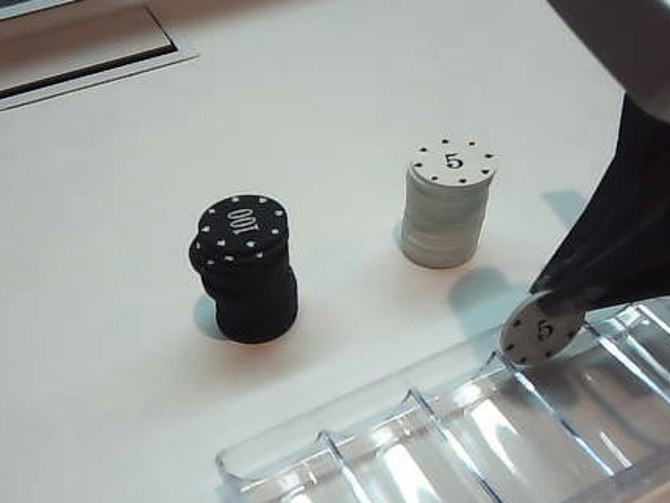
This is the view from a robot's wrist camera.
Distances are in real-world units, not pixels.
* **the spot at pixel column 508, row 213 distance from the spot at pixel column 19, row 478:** 10.3 in
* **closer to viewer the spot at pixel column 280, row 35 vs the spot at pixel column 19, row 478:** The spot at pixel column 19, row 478
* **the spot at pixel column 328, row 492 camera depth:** 10.1 in
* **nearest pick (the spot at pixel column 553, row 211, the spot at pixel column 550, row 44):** The spot at pixel column 553, row 211
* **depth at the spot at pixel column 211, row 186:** 16.0 in
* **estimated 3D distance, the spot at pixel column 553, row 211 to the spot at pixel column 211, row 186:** 7.4 in
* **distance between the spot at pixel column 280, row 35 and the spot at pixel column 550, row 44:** 7.6 in
